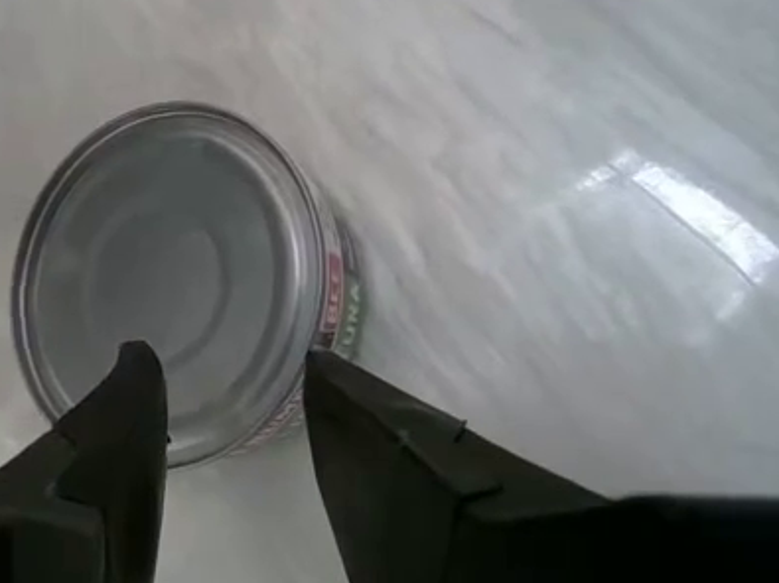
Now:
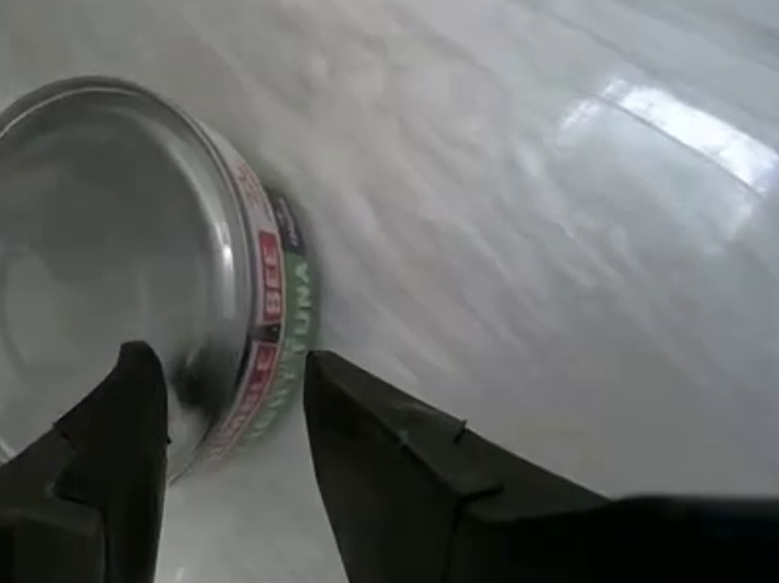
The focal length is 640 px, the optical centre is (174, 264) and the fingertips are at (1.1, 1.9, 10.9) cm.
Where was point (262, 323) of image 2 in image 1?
[322, 330]
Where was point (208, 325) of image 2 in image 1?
[280, 326]
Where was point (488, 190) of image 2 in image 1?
[518, 244]
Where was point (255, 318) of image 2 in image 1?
[318, 326]
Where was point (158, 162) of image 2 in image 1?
[246, 185]
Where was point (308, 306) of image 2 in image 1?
[355, 322]
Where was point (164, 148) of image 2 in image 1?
[260, 174]
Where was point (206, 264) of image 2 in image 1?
[280, 279]
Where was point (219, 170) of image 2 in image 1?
[306, 199]
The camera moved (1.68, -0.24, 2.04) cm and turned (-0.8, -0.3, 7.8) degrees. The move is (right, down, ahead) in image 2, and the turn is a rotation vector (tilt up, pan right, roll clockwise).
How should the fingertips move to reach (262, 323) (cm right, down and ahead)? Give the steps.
Match in image 1: (322, 330)
Lens distortion: small
Without the rotation = (322, 330) rotated by (0.8, 0.3, -7.8) degrees = (332, 300)
Shift in x = 332 - 262 = 70 px
Pixels from centre = 332 - 174 = 158 px
Depth = (focal length · move right - pixels from centre · move ahead) / shift = (640 · 1.68 - 158 · 2.04) / 70 = (1075.2 - 322.32) / 70 = 752.88 / 70 = 10.8 cm
Right of the camera = (x - centre x) · depth / focal length = (262 - 174) · 10.8 / 640 = 1.5 cm
Down from the camera = (y - centre y) · depth / focal length = (323 - 264) · 10.8 / 640 = 1.0 cm
Offset = (right, down, depth) - fingertips = (1.5, 1.0, 10.8) - (1.1, 1.9, 10.9) = (0.4, -0.9, -0.1) cm
Between the fingers? yes
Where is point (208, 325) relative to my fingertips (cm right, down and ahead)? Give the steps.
Match in image 1: (280, 326)
Lens distortion: small
Without the rotation = (280, 326) rotated by (0.8, 0.3, -7.8) degrees = (290, 302)
Shift in x = 290 - 208 = 82 px
Pixels from centre = 290 - 174 = 116 px
Depth = (focal length · move right - pixels from centre · move ahead) / shift = (640 · 1.68 - 116 · 2.04) / 82 = (1075.2 - 236.64) / 82 = 838.56 / 82 = 10.2 cm
Right of the camera = (x - centre x) · depth / focal length = (208 - 174) · 10.2 / 640 = 0.5 cm
Down from the camera = (y - centre y) · depth / focal length = (325 - 264) · 10.2 / 640 = 1.0 cm
Offset = (right, down, depth) - fingertips = (0.5, 1.0, 10.2) - (1.1, 1.9, 10.9) = (-0.6, -0.9, -0.7) cm
Between the fingers? maybe
